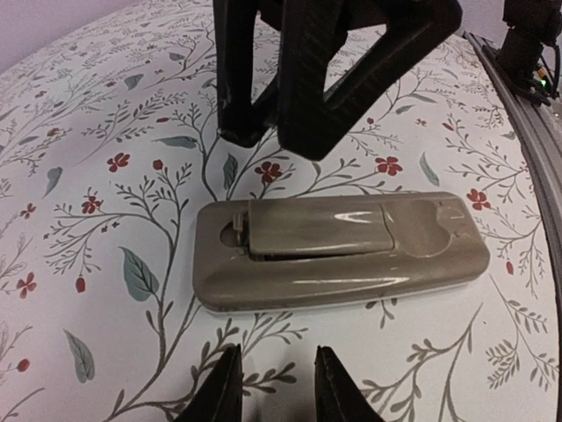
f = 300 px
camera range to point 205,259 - 106 mm
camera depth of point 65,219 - 139 mm
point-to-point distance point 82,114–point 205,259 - 196 mm
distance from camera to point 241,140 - 105 mm
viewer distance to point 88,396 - 85 mm
